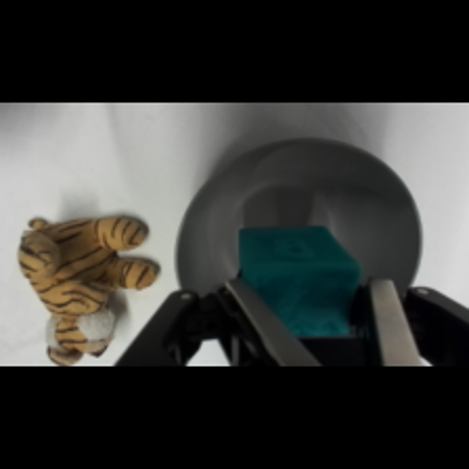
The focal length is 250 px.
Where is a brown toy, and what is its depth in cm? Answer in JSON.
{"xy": [74, 266], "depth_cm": 20.6}
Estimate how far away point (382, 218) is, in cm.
19.2
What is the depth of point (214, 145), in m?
0.21
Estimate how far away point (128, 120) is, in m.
0.20
